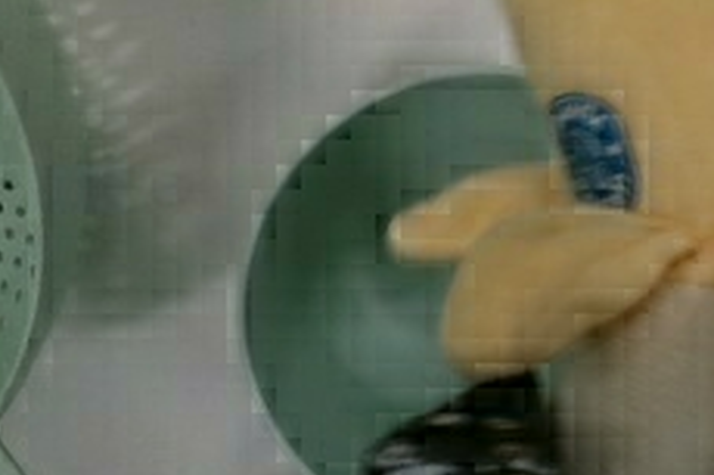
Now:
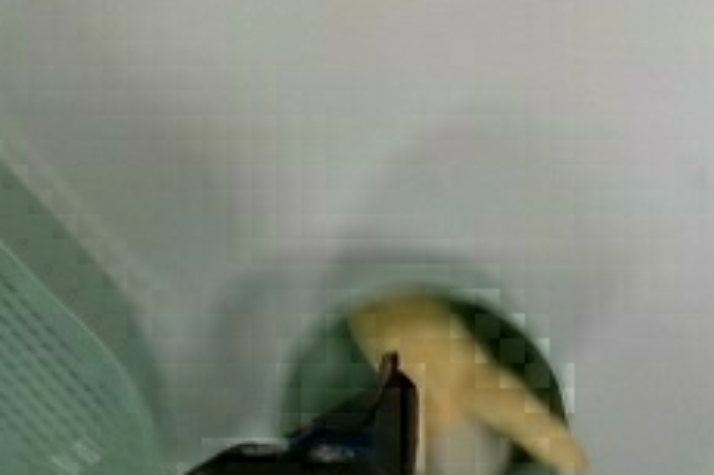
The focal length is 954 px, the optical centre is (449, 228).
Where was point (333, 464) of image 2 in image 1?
on the gripper
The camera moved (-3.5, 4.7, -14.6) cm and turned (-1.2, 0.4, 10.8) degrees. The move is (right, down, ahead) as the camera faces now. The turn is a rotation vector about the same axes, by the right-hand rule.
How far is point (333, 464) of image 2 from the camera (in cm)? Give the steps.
In image 1: it moves with the camera, so can't triangulate
Depth ≈ 12.4 cm
